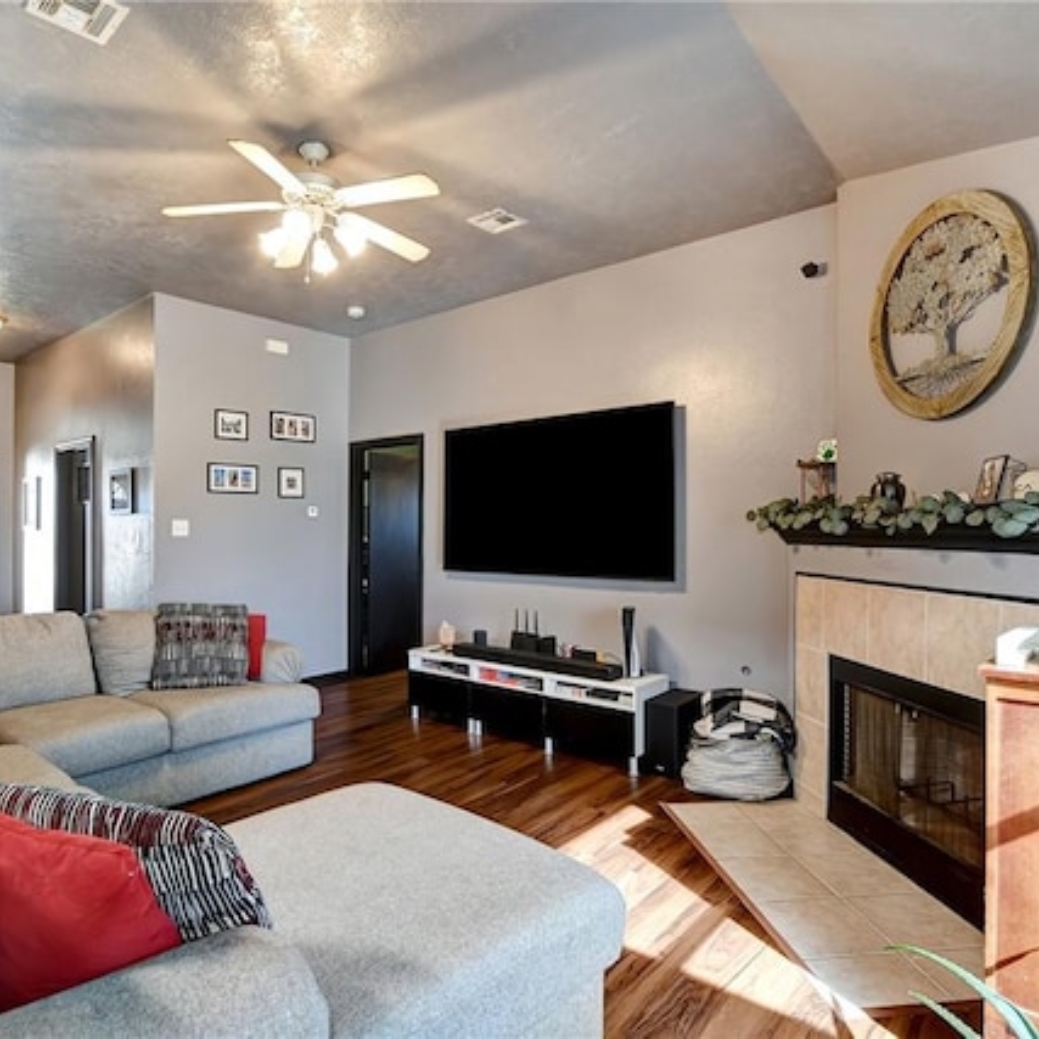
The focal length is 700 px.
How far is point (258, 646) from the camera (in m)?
3.58
